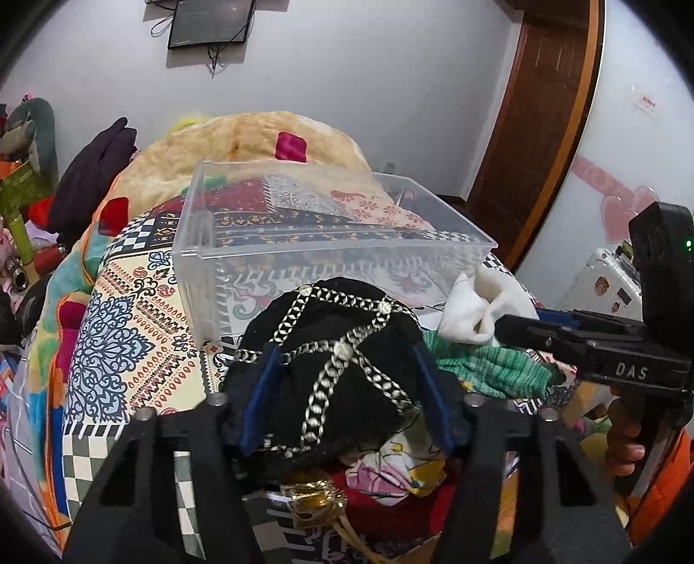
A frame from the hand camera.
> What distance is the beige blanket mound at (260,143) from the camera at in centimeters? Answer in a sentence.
The image puts the beige blanket mound at (260,143) at a depth of 57.6 centimetres.
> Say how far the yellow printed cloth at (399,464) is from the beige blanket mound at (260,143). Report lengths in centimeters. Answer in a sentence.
From the yellow printed cloth at (399,464) to the beige blanket mound at (260,143) it is 68.2 centimetres.
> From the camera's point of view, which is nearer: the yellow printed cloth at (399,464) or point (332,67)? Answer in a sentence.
In this photo, of the yellow printed cloth at (399,464) and point (332,67), the one closer to the camera is the yellow printed cloth at (399,464).
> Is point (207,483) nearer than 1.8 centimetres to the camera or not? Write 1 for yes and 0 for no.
0
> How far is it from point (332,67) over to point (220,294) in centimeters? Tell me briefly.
The distance separating point (332,67) and point (220,294) is roughly 153.7 centimetres.
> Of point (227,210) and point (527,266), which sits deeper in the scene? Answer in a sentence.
Of point (227,210) and point (527,266), the more remote from the camera is point (527,266).
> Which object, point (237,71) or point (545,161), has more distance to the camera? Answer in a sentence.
Ranking point (237,71) and point (545,161) by depth, the farther comes out as point (545,161).
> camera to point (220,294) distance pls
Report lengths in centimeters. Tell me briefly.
Along the camera's viewing axis, point (220,294) is 13.6 centimetres out.
